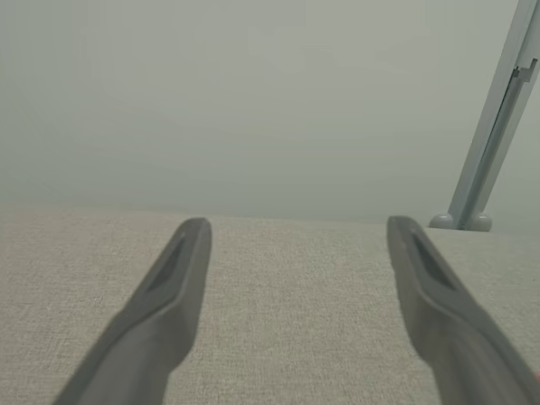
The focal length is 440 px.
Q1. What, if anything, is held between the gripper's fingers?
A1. The gripper isn't holding anything.

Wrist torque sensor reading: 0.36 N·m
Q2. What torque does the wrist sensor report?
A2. 0.36 N·m

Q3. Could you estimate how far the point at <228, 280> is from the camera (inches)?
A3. I'd estimate 12.0 inches.

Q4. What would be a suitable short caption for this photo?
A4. Gripper view of a beige surface and grey post

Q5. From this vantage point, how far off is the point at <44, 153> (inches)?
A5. 24.2 inches from the camera.

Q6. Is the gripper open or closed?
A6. Open

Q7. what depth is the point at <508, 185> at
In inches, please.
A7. It's about 28.4 inches away.

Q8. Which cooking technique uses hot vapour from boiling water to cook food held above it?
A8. Steaming

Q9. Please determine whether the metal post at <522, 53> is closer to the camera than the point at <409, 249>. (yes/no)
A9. No.

